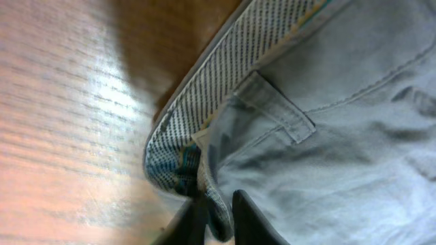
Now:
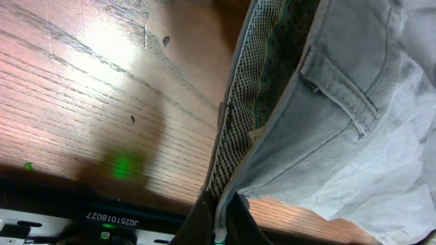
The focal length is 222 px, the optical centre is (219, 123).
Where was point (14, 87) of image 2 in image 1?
out of view
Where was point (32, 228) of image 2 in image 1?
out of view
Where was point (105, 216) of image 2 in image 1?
out of view
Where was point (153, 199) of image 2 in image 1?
out of view
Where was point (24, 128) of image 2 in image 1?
out of view
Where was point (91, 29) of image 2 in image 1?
[98, 235]
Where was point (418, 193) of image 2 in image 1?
out of view
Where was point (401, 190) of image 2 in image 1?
out of view
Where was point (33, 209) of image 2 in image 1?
out of view
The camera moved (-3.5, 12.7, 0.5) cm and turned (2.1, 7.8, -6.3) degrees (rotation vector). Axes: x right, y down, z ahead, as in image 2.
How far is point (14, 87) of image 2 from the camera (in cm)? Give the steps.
Match in image 1: out of view, so can't triangulate
Depth ~ 14.0 cm
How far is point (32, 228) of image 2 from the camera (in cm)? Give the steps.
Match in image 1: out of view, so can't triangulate
Depth ~ 17.3 cm
